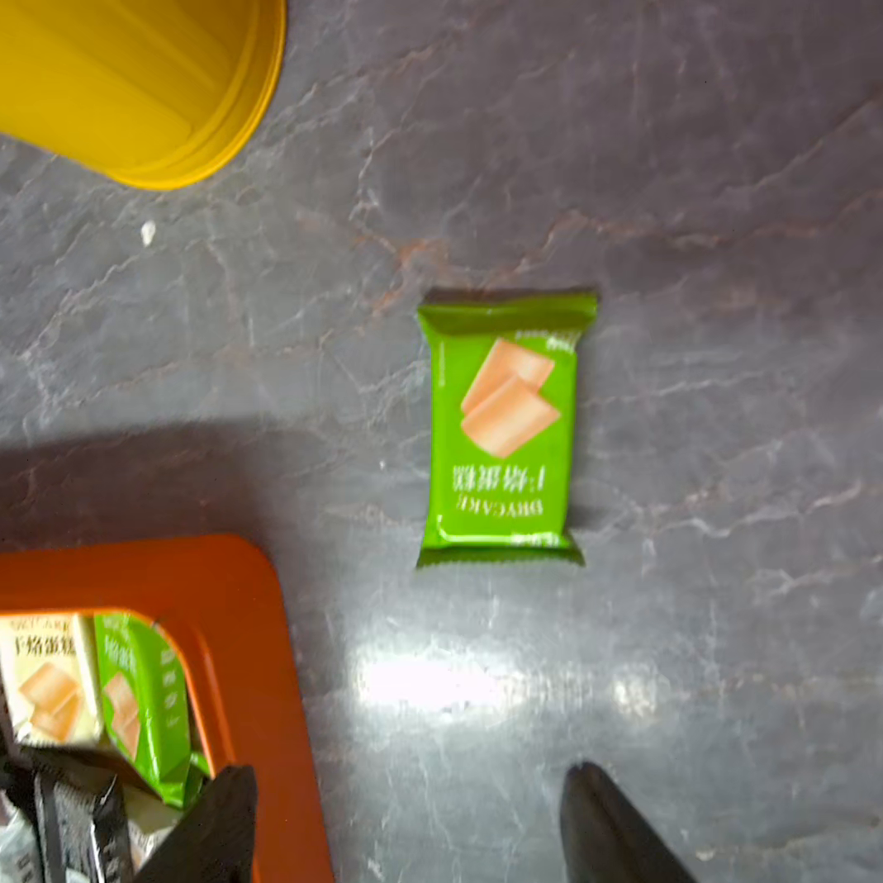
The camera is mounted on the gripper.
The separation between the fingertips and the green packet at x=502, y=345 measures five inches.
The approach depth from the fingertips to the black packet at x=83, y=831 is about three inches.
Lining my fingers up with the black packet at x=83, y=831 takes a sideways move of five inches left.
